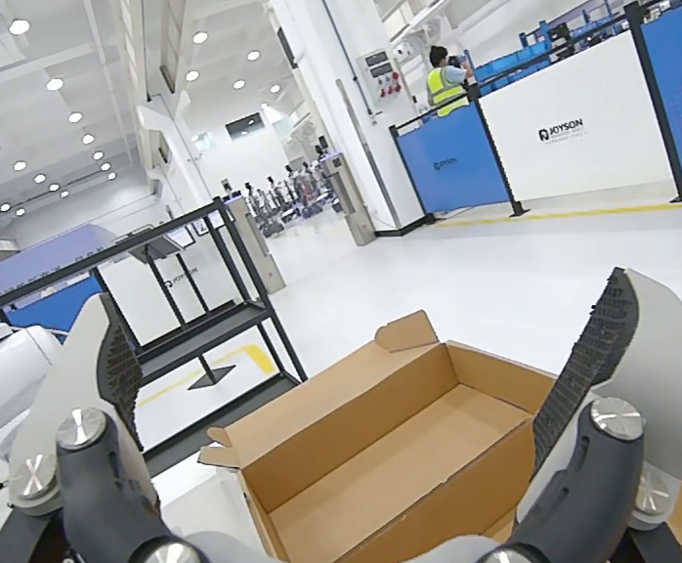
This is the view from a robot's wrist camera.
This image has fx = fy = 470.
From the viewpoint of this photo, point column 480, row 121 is 373 centimeters away.
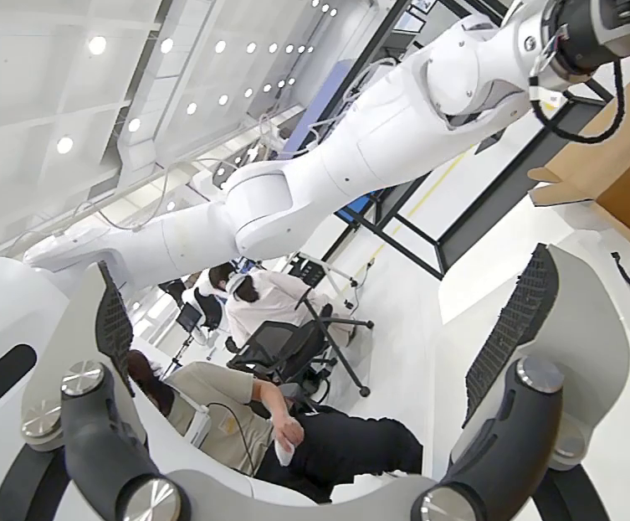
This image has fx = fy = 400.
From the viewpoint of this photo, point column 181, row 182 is 543 centimeters away.
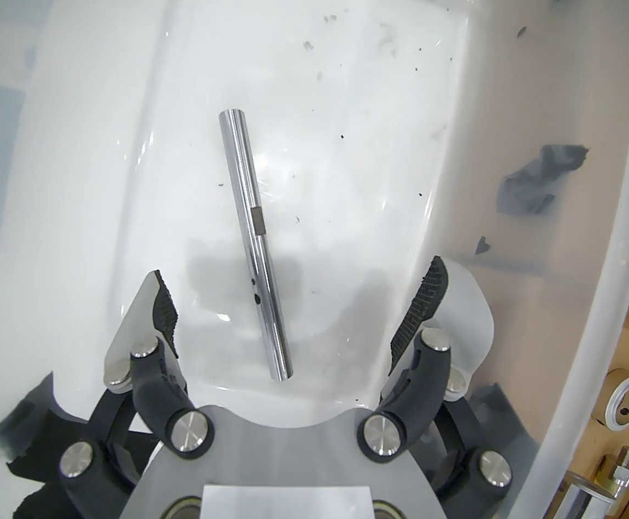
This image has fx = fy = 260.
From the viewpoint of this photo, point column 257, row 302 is 15 centimeters away.
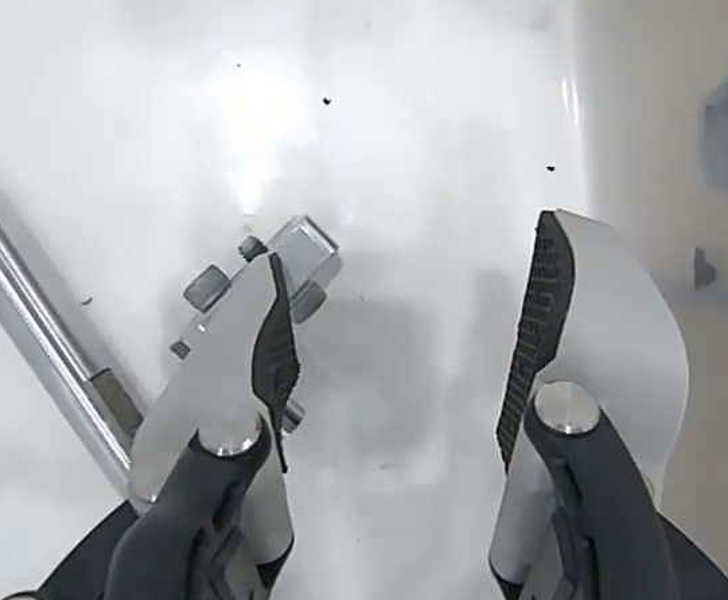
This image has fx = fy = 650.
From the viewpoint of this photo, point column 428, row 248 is 16 centimeters away.
